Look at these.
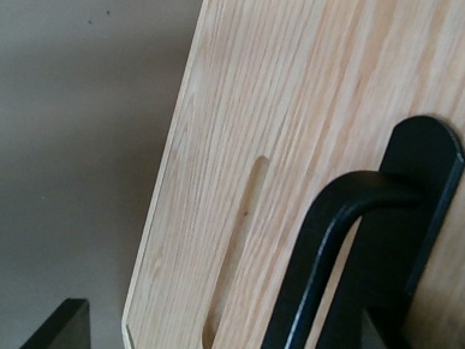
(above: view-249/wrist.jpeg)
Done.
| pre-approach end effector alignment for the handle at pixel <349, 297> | 1.7 inches right, then 0.1 inches down. |
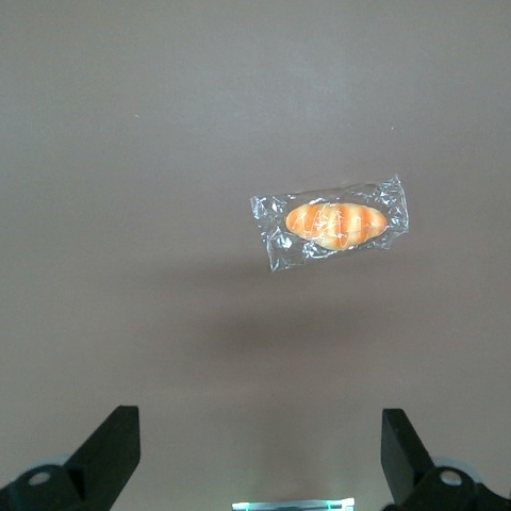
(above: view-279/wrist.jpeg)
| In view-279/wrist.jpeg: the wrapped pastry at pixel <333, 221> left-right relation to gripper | Right. |
